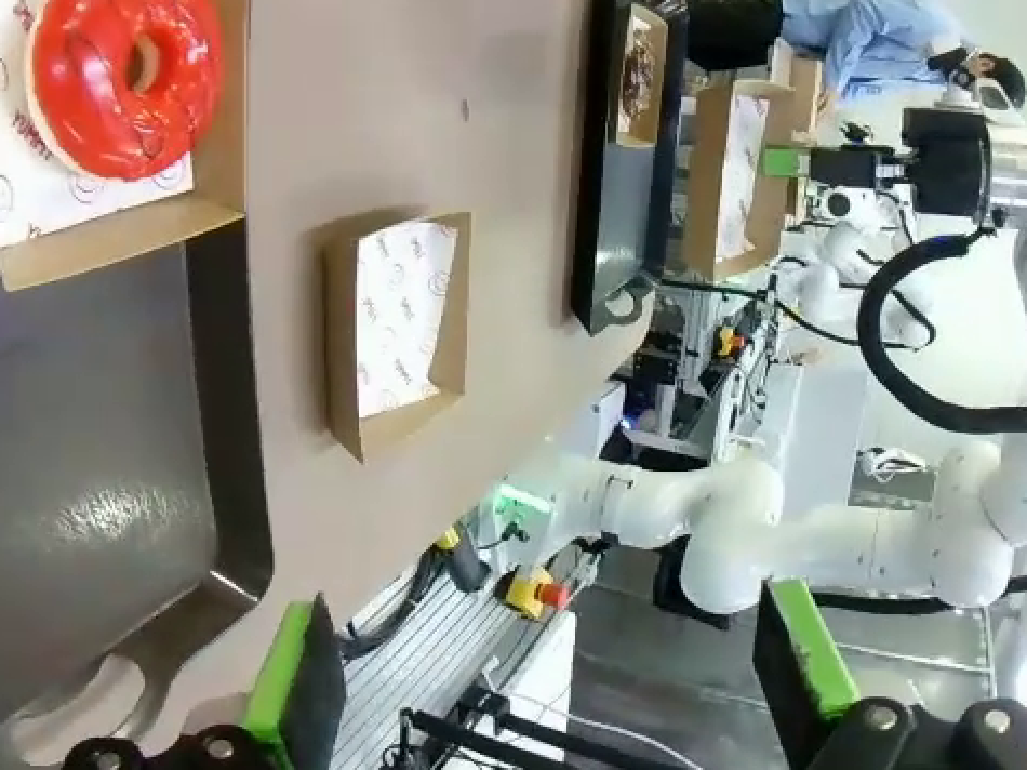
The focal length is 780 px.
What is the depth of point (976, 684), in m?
3.79
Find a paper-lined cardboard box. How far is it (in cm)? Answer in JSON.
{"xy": [716, 100], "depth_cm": 55.3}
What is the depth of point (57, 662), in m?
0.29
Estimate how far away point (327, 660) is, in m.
0.12
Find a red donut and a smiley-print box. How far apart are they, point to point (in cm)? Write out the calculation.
Red donut: pixel (124, 63), depth: about 24.5 cm
Smiley-print box: pixel (394, 267), depth: about 52.7 cm
Difference across the image: about 6.7 cm
Depth difference = 52.7 - 24.5 = 28.2 cm
Total distance = sqrt(difference across the image^2 + depth difference^2) = sqrt(6.7^2 + 28.2^2) = 29.0 cm
